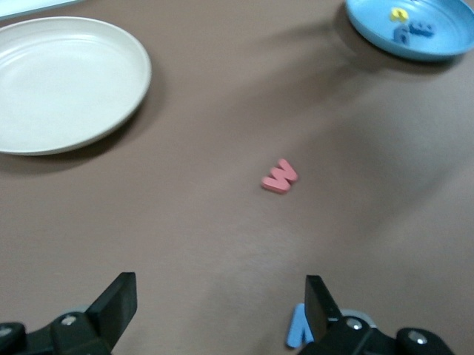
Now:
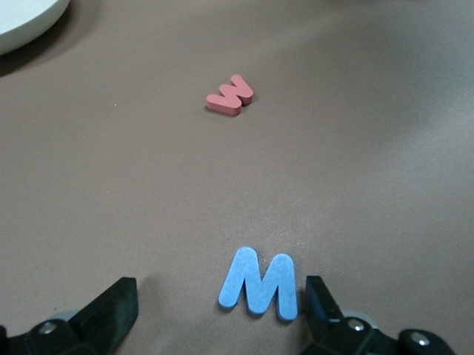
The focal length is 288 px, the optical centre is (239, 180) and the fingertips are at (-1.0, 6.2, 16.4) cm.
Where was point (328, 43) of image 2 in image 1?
[349, 129]
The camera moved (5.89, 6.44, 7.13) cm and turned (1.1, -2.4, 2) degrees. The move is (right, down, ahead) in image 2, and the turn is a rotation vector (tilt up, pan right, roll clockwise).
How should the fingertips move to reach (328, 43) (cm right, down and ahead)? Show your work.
Same point in image 1: (349, 129)
Lens distortion: small
Without the rotation = (349, 129) rotated by (-1.1, 2.4, -2) degrees = (361, 130)
Parallax in y = 130 - 43 = 87 px
Pixels from centre = 130 - 180 = -50 px
Depth = (focal length * move down - pixels from centre * move ahead) / parallax = (288 * 6.44 - (-50) * 7.13) / 87 = (1854.72 - (-356.5)) / 87 = 2211.22 / 87 = 25.4 cm
Right of the camera: about 7.9 cm
Down from the camera: about -12.3 cm
Offset = (right, down, depth) - fingertips = (7.9, -12.3, 25.4) - (-1.0, 6.2, 16.4) = (8.9, -18.5, 9.0) cm
Would closing now pinch that exact spot? no
